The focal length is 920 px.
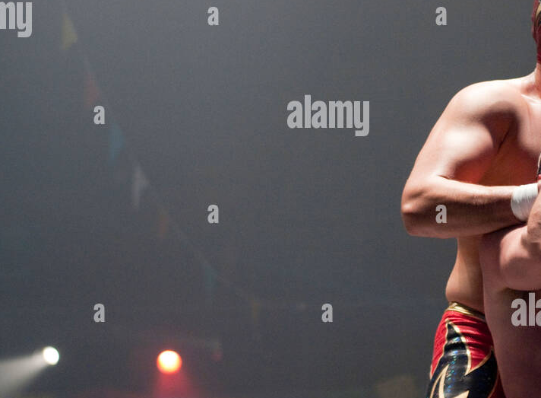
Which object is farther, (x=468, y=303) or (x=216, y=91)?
(x=216, y=91)

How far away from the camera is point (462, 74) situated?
5.13m

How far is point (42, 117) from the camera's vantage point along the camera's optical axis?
5397 mm

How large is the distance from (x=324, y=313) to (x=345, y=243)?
41 cm

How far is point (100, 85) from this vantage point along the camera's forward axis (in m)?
5.40

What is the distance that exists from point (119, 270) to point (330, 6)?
6.34 feet

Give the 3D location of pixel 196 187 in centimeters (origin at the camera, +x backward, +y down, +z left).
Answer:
(-535, -7, 43)

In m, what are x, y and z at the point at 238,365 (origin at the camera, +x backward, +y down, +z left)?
(-5.18, 0.93, 0.17)

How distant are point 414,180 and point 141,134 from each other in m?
2.93

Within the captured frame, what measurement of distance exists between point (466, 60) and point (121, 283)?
7.68ft

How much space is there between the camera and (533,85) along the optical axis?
9.58 feet

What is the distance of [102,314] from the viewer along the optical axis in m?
5.25

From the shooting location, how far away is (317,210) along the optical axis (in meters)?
5.23

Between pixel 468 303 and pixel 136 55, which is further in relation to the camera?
pixel 136 55

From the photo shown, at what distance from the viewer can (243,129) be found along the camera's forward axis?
520cm

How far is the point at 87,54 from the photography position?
5377 mm

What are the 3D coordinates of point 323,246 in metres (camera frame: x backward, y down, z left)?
(-5.20, 0.27, -0.30)

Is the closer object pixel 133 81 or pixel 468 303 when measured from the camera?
pixel 468 303

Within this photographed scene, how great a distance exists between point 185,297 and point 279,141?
104cm

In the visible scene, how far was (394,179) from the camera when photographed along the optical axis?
17.0ft

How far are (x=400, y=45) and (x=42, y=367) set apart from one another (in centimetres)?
271
